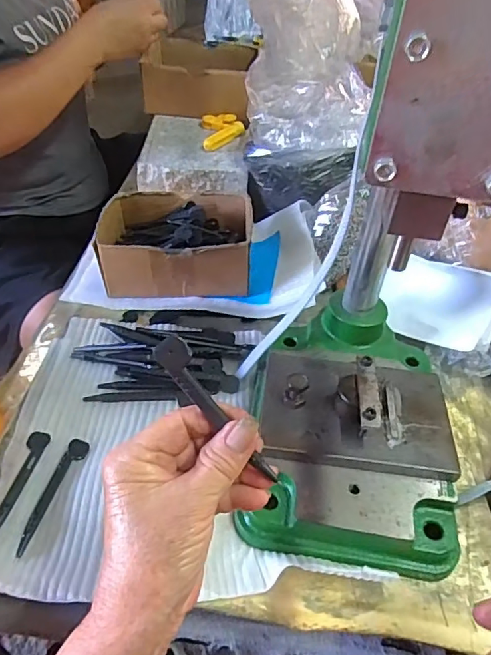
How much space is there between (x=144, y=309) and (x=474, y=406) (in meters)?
0.346

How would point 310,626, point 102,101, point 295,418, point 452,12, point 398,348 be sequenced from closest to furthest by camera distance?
point 452,12 < point 310,626 < point 295,418 < point 398,348 < point 102,101

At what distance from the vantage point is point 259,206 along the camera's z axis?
659 mm

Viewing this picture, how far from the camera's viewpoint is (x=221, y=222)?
612 mm

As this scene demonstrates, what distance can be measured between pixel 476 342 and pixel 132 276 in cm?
35.2

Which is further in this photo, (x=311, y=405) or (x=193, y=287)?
(x=193, y=287)

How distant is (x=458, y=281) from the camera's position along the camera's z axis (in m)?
0.503

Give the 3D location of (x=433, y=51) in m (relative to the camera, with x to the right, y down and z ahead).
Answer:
(0.081, -0.119, 0.218)

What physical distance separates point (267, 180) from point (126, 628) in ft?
1.680

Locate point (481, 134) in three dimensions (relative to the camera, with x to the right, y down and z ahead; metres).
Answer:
(0.111, -0.091, 0.236)

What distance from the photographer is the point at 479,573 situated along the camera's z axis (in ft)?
1.192

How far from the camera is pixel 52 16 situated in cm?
70.1

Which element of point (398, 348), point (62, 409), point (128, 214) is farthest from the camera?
point (128, 214)

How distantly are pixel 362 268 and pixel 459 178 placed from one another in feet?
0.657

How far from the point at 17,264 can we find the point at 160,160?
0.289m

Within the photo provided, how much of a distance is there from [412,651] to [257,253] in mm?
413

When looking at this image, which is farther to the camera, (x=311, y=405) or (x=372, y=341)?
(x=372, y=341)

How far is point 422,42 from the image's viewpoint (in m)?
0.214

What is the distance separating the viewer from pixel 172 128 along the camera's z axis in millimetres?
696

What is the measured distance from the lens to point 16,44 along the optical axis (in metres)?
0.629

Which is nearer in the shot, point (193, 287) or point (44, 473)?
point (44, 473)

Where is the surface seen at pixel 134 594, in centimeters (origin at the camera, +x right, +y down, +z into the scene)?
(-4.9, 11.7, 22.2)

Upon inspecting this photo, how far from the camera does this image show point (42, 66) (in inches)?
23.75
